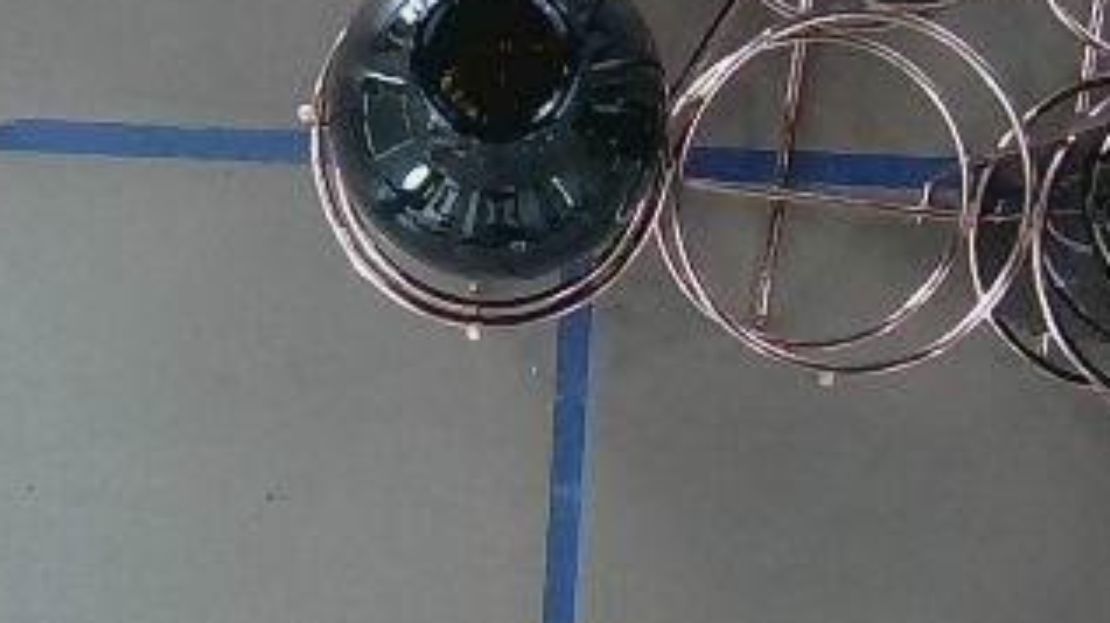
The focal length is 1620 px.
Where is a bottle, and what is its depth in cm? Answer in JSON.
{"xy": [495, 99], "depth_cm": 24.1}
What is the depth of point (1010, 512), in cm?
50.8
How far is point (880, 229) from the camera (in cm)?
49.6
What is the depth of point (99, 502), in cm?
50.7
